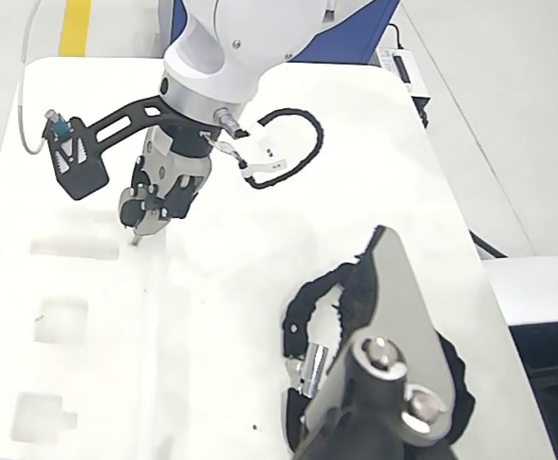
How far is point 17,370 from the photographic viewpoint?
0.38 metres

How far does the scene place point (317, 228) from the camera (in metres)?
0.59

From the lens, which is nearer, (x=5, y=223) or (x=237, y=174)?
(x=5, y=223)

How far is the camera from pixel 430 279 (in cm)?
59.5

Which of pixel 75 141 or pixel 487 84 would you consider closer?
pixel 75 141

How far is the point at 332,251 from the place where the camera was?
579 millimetres

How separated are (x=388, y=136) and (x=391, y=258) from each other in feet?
2.04

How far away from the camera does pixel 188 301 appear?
496 millimetres

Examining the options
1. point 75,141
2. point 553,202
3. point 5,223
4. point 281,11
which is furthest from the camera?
point 553,202

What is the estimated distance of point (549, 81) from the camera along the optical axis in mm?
2074

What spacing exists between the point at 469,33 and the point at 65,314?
7.225 ft

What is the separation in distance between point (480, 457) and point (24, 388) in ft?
1.42

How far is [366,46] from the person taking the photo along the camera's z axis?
4.865ft

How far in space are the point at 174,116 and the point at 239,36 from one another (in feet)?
0.28

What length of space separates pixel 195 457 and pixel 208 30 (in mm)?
367

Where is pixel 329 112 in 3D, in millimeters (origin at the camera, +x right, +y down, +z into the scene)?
(73, -173, 709)

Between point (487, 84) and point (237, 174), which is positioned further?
point (487, 84)

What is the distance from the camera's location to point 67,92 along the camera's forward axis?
61.2 cm

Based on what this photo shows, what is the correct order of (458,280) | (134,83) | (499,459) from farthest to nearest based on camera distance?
(134,83), (458,280), (499,459)

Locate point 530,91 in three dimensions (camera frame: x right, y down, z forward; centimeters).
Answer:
(93.7, -53.2, 201.1)

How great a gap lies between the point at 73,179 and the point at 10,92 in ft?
4.33

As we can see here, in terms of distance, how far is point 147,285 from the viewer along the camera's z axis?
45.4 cm

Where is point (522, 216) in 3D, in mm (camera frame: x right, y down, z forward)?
(729, -45, 1647)
